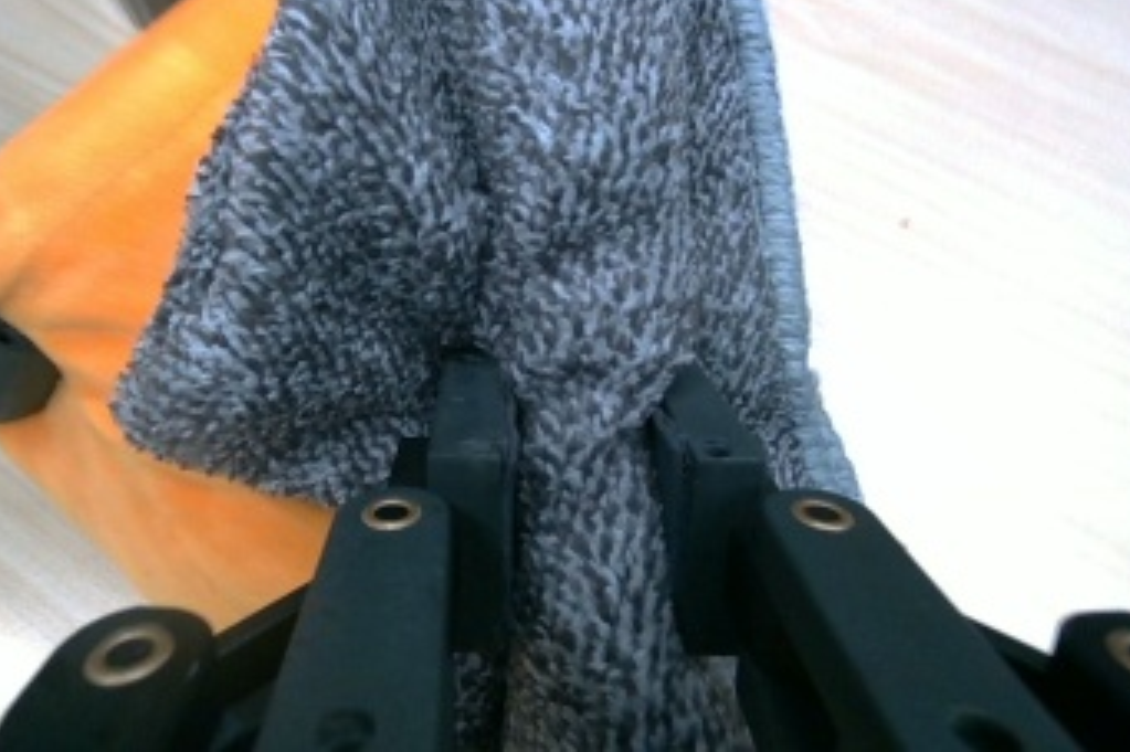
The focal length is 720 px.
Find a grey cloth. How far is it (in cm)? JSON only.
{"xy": [495, 180], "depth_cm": 8.8}
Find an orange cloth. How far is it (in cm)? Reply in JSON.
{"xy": [51, 250], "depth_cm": 10.9}
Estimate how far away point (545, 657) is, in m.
0.079
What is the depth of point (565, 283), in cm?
8.8
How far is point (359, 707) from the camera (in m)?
0.047
